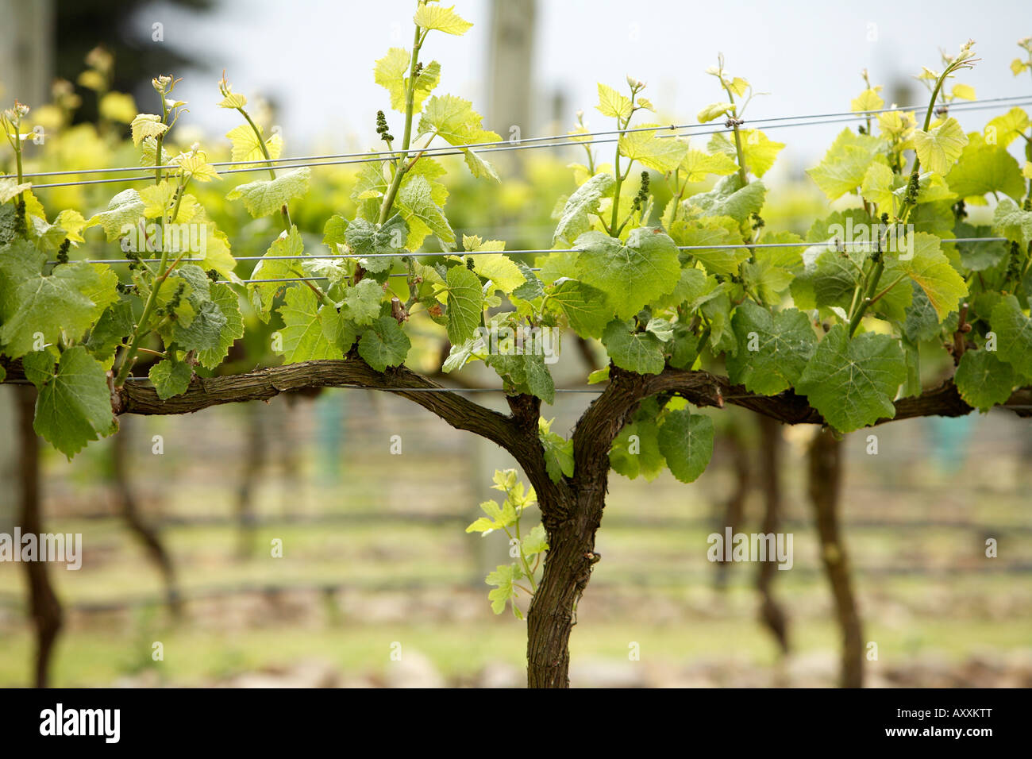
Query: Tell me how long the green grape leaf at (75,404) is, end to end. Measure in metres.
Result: In the real world, the longest dimension of the green grape leaf at (75,404) is about 0.10 m.
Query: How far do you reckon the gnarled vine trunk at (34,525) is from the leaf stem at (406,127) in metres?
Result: Measured in 3D, the distance from the gnarled vine trunk at (34,525) to the leaf stem at (406,127) is 1.52 m.
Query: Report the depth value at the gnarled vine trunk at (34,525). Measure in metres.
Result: The gnarled vine trunk at (34,525) has a depth from the camera of 2.40 m.
